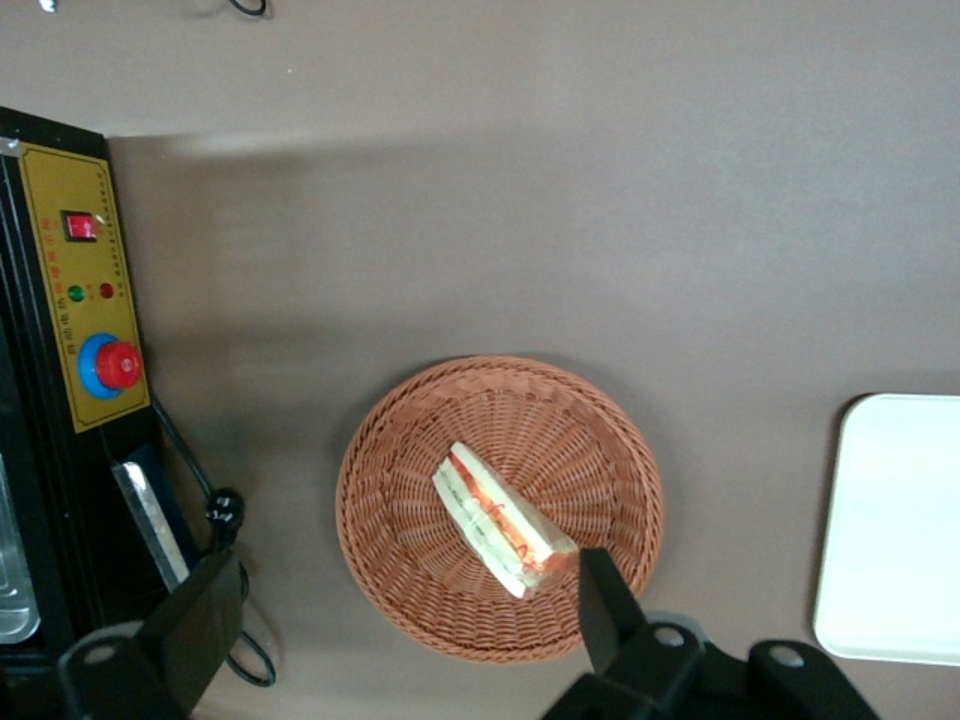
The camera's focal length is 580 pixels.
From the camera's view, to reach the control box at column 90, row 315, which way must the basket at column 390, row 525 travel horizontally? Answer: Left.
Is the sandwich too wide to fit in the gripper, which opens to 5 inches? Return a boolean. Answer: False
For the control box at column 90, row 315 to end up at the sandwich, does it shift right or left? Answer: Right.
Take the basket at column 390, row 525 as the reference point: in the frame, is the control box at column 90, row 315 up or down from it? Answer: Up.
